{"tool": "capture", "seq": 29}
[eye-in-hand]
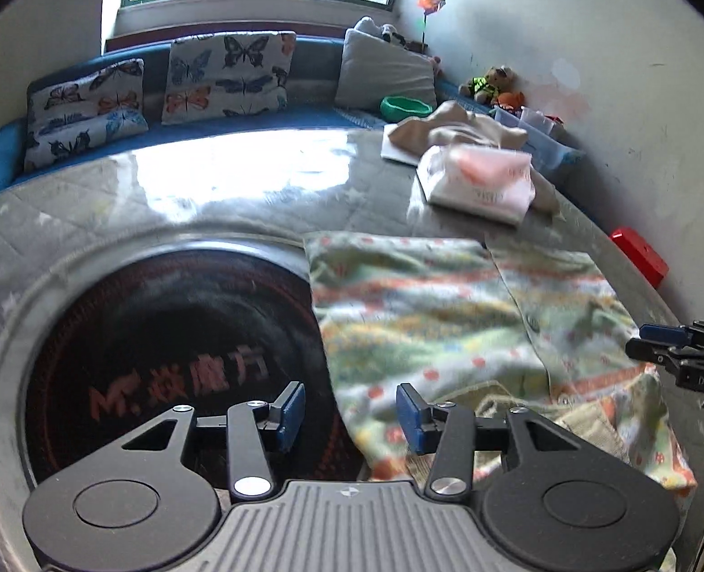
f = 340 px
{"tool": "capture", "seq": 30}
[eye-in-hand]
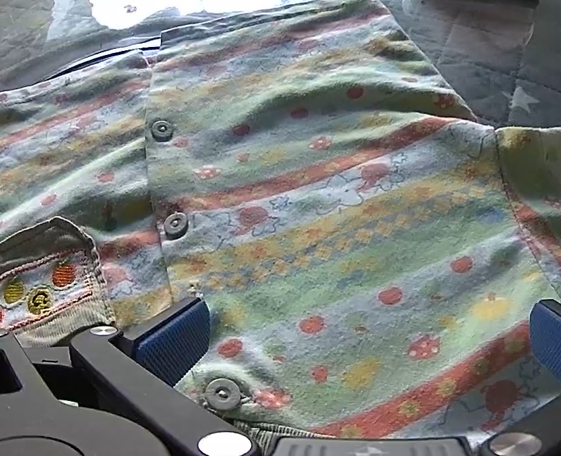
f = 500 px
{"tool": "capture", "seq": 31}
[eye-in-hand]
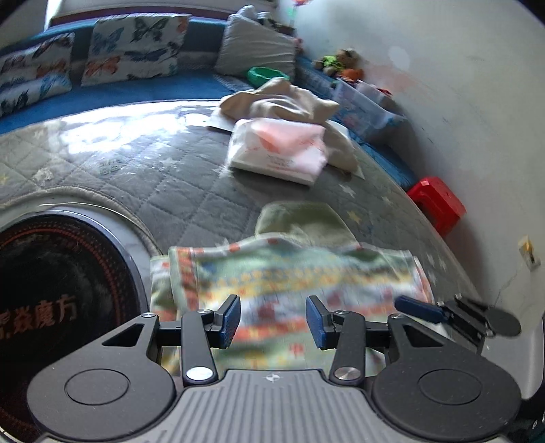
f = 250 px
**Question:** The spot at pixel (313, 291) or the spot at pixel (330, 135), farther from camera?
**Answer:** spot at pixel (330, 135)

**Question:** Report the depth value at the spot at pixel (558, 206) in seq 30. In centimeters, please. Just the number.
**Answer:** 21.4

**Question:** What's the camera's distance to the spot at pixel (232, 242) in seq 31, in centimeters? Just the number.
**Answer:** 25.1

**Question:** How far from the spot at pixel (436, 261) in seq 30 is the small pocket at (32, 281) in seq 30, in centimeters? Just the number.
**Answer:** 19.0

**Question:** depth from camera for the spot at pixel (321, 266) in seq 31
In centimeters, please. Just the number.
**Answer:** 23.8

